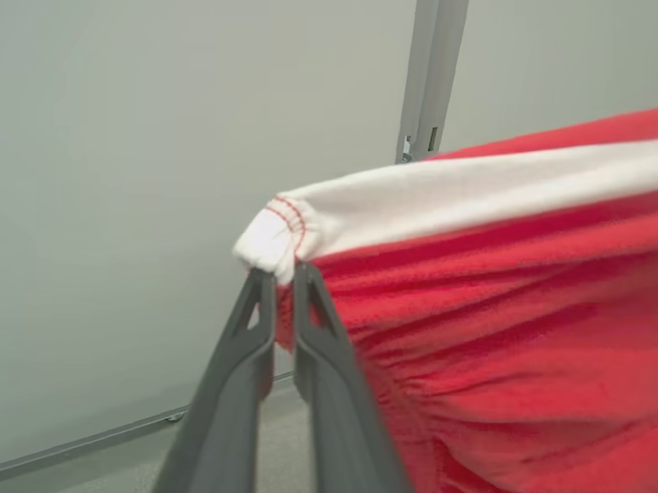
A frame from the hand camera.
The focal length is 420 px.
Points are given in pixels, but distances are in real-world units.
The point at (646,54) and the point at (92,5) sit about 74.6 cm from each other.
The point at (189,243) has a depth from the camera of 50.8 cm.
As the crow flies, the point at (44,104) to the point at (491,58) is 51.6 cm.
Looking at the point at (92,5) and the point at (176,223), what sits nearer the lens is the point at (92,5).
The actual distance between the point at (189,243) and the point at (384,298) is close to 42.9 cm.
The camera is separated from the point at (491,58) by 54.6 cm.
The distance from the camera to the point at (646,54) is 65.7 cm.
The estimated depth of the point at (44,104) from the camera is 35.9 cm.
